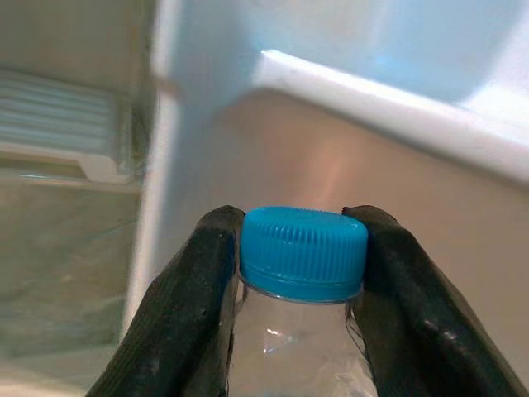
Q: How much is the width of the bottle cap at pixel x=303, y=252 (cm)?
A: 2.9 centimetres
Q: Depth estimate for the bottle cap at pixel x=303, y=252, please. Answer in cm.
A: 7.2 centimetres
